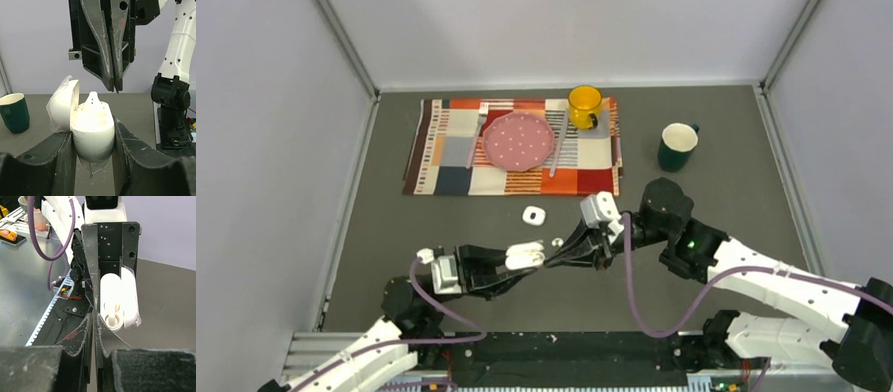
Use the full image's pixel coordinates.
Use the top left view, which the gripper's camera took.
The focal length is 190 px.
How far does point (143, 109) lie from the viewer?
666 mm

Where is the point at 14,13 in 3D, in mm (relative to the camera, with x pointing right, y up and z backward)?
(-364, 370, -814)

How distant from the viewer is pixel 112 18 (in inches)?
6.70

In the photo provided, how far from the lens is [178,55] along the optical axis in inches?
17.98

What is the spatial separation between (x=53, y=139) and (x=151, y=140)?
45.6 centimetres

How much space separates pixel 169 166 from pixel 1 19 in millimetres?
991

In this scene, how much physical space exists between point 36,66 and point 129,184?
3.008ft

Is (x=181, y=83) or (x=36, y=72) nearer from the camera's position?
(x=181, y=83)

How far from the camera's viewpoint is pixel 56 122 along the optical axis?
110 millimetres

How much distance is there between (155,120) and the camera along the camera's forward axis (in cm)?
59.3

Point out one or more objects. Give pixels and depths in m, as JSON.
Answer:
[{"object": "case", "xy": [90, 128], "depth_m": 0.102}, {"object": "lid", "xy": [62, 107], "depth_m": 0.107}]

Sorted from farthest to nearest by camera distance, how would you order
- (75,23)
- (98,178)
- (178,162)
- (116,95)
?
1. (116,95)
2. (98,178)
3. (75,23)
4. (178,162)

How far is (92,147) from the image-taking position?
0.346ft

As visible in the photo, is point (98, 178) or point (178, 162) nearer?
point (178, 162)

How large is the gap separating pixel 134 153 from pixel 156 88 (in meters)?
0.433

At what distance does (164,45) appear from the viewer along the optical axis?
2.473ft

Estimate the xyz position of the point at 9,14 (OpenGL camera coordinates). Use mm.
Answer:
(-389, 369, -821)

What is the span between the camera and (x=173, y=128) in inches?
20.18
